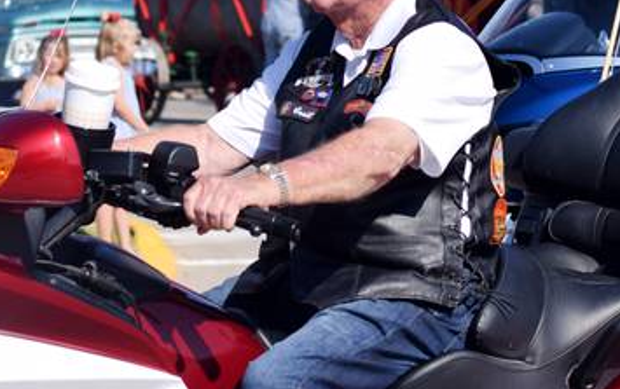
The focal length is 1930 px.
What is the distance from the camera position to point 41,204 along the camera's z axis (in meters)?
3.32

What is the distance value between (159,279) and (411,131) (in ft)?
1.86

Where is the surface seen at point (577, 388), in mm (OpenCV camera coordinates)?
(550, 399, 3966)

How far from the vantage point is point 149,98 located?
17.9 meters

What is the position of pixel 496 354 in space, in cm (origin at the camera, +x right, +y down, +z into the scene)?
(37, 32, 384)

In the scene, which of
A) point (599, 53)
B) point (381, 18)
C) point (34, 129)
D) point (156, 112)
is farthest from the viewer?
point (156, 112)

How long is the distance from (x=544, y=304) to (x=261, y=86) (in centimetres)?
85

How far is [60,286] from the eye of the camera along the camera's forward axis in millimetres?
3438

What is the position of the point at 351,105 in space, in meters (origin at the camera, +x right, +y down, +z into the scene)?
(0.08, -0.18, 3.90)

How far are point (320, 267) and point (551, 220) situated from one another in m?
0.80

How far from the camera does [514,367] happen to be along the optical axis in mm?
3854

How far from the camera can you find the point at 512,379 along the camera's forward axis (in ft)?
12.6

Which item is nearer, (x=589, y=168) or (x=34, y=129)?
(x=34, y=129)

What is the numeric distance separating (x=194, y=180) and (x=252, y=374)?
395mm

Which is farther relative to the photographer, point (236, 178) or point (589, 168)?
point (589, 168)

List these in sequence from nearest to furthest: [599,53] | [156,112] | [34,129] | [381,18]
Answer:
[34,129] → [381,18] → [599,53] → [156,112]

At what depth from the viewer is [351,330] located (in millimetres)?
3719

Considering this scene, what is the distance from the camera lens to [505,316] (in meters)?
3.85

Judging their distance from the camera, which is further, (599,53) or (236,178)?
(599,53)

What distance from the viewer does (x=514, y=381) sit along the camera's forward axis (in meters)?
3.85

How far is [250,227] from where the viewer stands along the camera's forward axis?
3.49 m

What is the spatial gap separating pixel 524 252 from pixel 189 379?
93 cm

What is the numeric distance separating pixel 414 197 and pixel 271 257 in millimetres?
464
